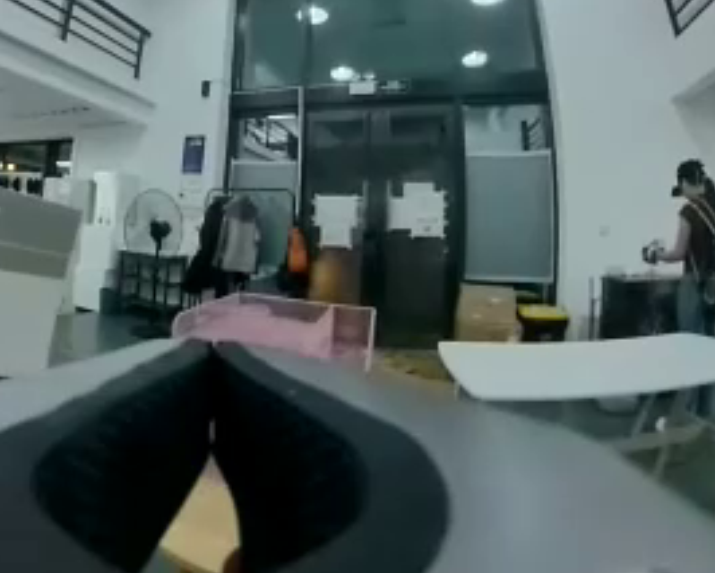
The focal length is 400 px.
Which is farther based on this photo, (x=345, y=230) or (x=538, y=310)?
(x=345, y=230)

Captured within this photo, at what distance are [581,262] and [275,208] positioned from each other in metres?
3.014

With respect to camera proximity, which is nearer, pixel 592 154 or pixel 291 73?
pixel 592 154

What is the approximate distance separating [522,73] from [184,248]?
4120 mm

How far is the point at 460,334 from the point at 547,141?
2.080 metres

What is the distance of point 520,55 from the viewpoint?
3908 millimetres

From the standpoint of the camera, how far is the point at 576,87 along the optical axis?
3611mm

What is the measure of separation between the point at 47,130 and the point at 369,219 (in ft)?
15.523

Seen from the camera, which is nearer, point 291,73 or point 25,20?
point 25,20

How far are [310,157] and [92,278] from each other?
2.846 metres

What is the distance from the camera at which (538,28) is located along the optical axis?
378.3 centimetres

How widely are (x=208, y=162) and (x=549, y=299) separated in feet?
12.554

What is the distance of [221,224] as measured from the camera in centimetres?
392.9

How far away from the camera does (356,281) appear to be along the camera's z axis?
14.317ft

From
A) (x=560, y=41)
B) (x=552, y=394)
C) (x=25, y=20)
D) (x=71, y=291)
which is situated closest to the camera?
(x=552, y=394)

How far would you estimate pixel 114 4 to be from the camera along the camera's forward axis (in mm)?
3354

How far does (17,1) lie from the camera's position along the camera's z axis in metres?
2.124

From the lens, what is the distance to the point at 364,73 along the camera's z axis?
4.129 metres

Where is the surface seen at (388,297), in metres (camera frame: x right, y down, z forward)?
(0.308, 0.109, 4.338)

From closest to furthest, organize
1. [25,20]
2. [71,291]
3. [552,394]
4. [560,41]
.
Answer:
1. [552,394]
2. [25,20]
3. [560,41]
4. [71,291]

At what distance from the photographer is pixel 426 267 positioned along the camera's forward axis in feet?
13.962

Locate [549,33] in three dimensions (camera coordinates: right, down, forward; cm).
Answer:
(206.5, -225.8, 355.3)

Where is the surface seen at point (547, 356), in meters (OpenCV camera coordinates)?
(0.705, 0.280, 1.621)
